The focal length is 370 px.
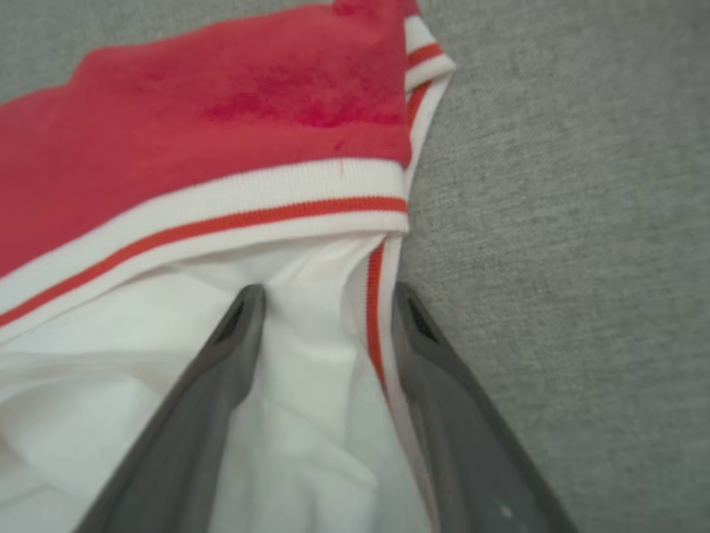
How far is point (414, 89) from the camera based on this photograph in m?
0.103

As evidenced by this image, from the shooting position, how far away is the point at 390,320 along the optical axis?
0.314 ft

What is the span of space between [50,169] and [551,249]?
0.143 m

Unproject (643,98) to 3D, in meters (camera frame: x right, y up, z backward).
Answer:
(0.072, 0.042, -0.099)

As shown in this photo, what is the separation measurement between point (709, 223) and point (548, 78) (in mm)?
52

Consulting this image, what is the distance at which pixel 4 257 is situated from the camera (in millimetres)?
100

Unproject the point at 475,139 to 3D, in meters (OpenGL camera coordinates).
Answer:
(0.031, 0.034, -0.101)

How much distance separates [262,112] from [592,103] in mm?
85

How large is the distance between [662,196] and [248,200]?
10.1 cm

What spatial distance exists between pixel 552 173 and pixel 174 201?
0.324 ft

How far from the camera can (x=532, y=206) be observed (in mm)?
97

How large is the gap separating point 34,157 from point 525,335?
15.0 centimetres

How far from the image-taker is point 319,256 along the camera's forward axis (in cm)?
9.7

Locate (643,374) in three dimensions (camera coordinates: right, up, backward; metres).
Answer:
(0.065, -0.024, -0.090)

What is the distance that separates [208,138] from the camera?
0.096 m

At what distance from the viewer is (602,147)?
0.320 ft

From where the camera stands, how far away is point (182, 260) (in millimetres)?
98

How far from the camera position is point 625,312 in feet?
0.300
